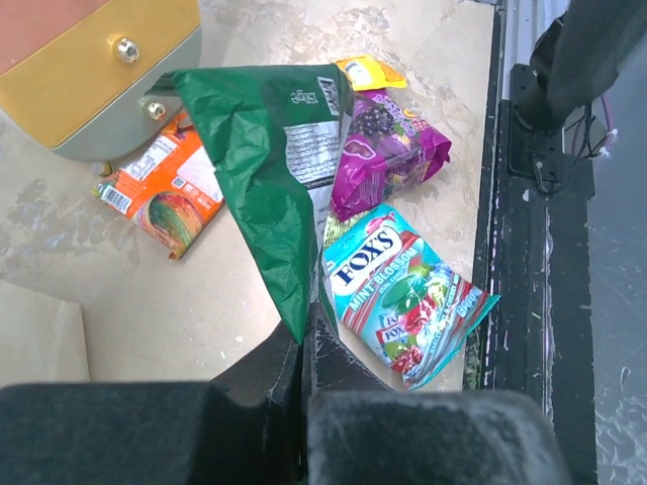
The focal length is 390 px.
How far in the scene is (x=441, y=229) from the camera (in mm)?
468

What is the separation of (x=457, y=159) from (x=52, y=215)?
49.5cm

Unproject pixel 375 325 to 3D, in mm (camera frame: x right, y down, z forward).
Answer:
(46, 79, 389)

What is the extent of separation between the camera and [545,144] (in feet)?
1.70

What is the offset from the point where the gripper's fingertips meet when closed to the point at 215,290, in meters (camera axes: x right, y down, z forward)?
(-0.112, 0.023, 0.271)

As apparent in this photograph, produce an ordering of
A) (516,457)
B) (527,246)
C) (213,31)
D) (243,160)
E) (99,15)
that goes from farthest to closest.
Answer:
(213,31) > (527,246) > (99,15) > (243,160) > (516,457)

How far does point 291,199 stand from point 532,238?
1.427 ft

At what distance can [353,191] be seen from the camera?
0.42 meters

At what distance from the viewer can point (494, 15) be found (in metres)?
0.64

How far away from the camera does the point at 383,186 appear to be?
44.0 cm

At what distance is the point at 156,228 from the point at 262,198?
355mm

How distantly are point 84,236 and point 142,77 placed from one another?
185 mm

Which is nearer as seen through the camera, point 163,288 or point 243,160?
point 243,160

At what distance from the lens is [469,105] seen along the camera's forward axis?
21.81 inches

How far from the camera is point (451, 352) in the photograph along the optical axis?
1.269 ft

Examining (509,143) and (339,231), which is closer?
(339,231)

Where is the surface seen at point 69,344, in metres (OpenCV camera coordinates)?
(-0.237, 0.089, 0.355)

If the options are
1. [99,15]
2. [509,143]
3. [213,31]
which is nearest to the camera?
[99,15]

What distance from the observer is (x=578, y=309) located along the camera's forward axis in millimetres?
428

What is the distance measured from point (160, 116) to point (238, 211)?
40.4 cm

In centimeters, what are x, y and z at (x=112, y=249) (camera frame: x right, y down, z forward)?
(-23.8, 0.3, 43.1)

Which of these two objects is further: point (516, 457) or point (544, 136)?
point (544, 136)

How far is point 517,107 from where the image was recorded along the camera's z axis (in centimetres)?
53.3

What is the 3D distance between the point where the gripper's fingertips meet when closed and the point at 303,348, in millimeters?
50

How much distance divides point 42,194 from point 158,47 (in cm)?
21.8

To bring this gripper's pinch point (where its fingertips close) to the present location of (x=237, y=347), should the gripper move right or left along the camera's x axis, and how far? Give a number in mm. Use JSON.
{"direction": "left", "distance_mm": 84}

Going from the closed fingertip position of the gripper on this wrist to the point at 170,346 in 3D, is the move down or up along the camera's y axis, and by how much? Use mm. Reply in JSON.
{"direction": "down", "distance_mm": 76}
